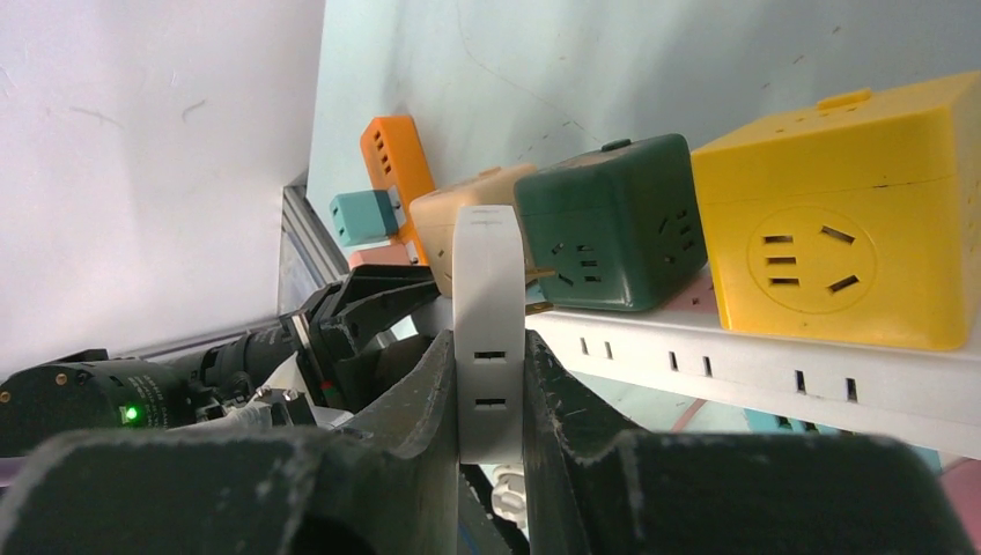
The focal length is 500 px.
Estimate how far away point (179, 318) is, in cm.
78.3
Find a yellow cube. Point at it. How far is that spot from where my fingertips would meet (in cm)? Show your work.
Where the fingertips would meet: pixel (492, 336), depth ≈ 14.9 cm
Yellow cube: pixel (839, 185), depth ≈ 12.2 cm
Forward = object depth − fingertip depth = 12.2 − 14.9 = -2.7 cm
Right of the fingertips ≈ 8.6 cm
Down from the fingertips ≈ -4.0 cm
Distance = √(forward² + right² + down²) = √((-2.7)² + 8.6² + (-4.0)²) = 9.9 cm
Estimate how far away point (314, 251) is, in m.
0.689
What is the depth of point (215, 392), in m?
0.257
